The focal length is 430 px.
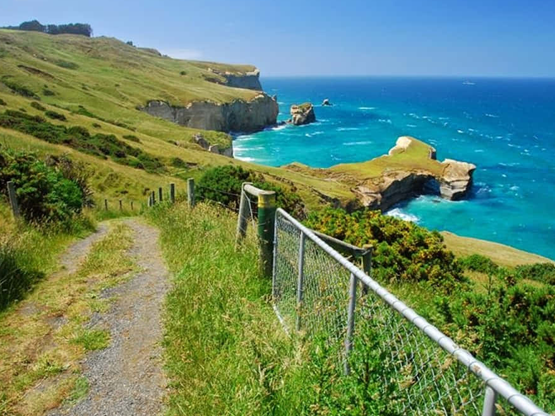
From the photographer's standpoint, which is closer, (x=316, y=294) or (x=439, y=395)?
(x=439, y=395)

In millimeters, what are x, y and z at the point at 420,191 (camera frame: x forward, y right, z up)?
(62083, 21016, 2403)

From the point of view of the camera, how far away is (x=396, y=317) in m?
3.02

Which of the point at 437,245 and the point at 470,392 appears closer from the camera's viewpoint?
the point at 470,392

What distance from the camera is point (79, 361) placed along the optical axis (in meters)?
4.96

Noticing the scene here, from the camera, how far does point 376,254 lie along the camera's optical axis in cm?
982

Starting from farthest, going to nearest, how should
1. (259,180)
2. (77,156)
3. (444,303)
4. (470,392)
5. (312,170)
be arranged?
(312,170) → (77,156) → (259,180) → (444,303) → (470,392)

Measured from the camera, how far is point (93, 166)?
35.9 metres

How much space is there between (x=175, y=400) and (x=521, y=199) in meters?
65.1

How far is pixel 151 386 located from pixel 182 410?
0.81 meters

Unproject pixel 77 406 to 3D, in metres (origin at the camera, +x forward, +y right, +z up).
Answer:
(4.18, -1.91, -1.90)

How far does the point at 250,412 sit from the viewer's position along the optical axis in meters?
3.23

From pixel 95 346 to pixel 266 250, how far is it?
251 cm

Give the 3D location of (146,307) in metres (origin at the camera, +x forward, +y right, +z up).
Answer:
(6.42, -1.93, -1.48)

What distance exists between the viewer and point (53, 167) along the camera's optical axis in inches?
841

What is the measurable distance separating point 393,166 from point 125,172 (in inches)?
1520

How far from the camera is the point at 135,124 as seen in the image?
68089 millimetres

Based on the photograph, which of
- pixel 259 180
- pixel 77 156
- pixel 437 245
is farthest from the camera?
pixel 77 156

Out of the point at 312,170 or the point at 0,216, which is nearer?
the point at 0,216

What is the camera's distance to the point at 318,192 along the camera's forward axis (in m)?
45.4

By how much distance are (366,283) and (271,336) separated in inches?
60.7

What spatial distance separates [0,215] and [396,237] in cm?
961

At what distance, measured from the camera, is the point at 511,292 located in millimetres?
5131
